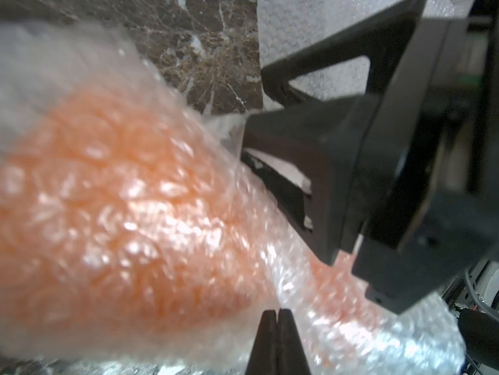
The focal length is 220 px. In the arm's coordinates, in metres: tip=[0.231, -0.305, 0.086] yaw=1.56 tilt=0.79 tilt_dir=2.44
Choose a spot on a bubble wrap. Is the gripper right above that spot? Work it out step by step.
Bubble wrap: pixel (294, 22)
Going straight down, the gripper lands at: (218, 283)
Gap right in the image ≈ 0.063 m
Gap up in the image ≈ 0.214 m
Image right, in the arm's axes = (cos(yaw), sin(yaw)) = (cos(1.56), sin(1.56)) = (0.011, 1.000)
Image up, in the arm's axes = (-sin(yaw), cos(yaw)) = (-1.000, 0.011)
Move = gap right × image right + gap up × image up = 0.063 × (0.011, 1.000) + 0.214 × (-1.000, 0.011) = (-0.213, 0.065) m
New position = tip + move = (0.231, -0.305) + (-0.213, 0.065) = (0.018, -0.240) m
Length of the move = √((-0.213)² + 0.065²) = 0.223 m
Lined up (within 0.02 m)? 0.223 ≥ 0.02, so no
